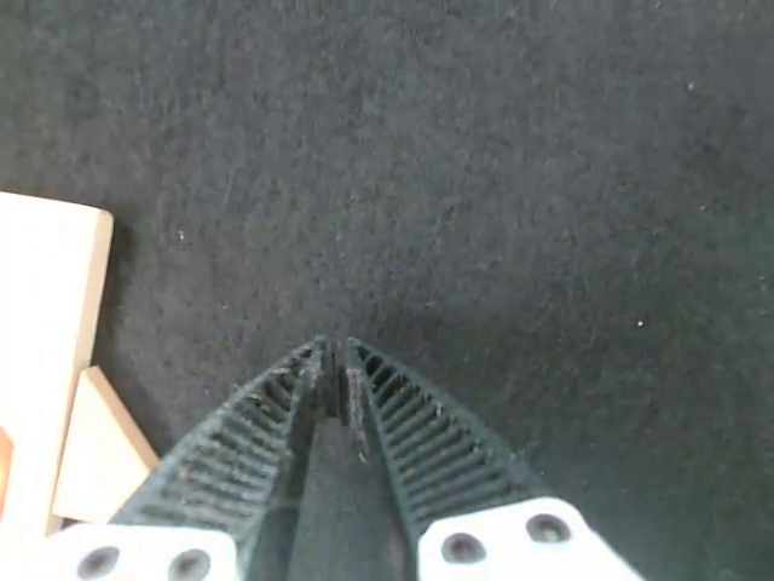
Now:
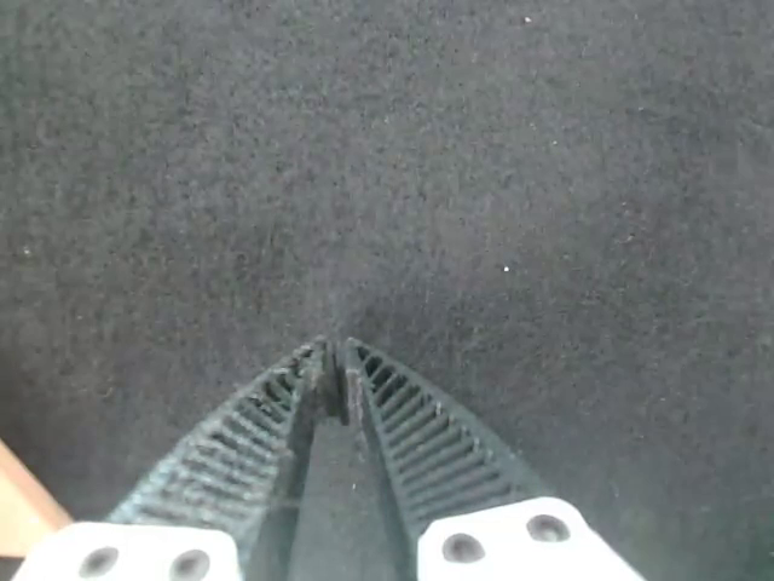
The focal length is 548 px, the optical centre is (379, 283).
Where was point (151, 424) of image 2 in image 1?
hidden
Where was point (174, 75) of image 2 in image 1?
[349, 89]
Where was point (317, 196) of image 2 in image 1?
[468, 225]
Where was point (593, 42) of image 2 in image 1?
[750, 119]
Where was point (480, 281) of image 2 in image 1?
[613, 331]
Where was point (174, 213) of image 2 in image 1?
[330, 221]
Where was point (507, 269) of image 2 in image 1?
[640, 323]
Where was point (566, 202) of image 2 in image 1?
[706, 267]
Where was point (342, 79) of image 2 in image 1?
[509, 116]
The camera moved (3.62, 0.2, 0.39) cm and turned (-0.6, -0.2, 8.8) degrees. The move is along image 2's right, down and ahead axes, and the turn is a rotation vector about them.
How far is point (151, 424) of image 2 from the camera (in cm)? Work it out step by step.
Match in image 1: hidden, so can't triangulate
Estimated depth ~ 13.5 cm
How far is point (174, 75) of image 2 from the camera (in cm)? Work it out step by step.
Match in image 1: (349, 89)
Lens distortion: small
With the camera's turn undone = (349, 89) rotated by (0.6, 0.2, -8.8) degrees = (321, 89)
Disparity in x = 321 - 174 = 147 px
Pixels from centre = 321 - 379 = -58 px
Depth = (focal length * move right - pixels from centre * move ahead) / disparity = (548 * 3.62 - (-58) * 0.39) / 147 = (1983.76 - (-22.62)) / 147 = 2006.38 / 147 = 13.6 cm
